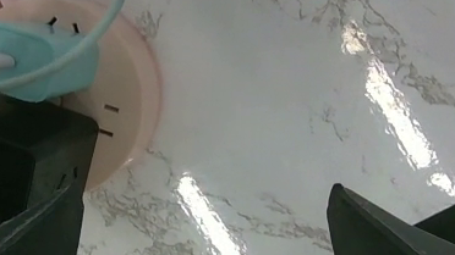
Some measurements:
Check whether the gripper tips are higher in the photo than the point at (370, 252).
Yes.
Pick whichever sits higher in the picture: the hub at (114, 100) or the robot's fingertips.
The hub at (114, 100) is higher in the picture.
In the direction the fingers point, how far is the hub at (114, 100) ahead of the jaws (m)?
0.085 meters.
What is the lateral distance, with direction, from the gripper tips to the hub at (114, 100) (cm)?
That's 4.5 centimeters left.
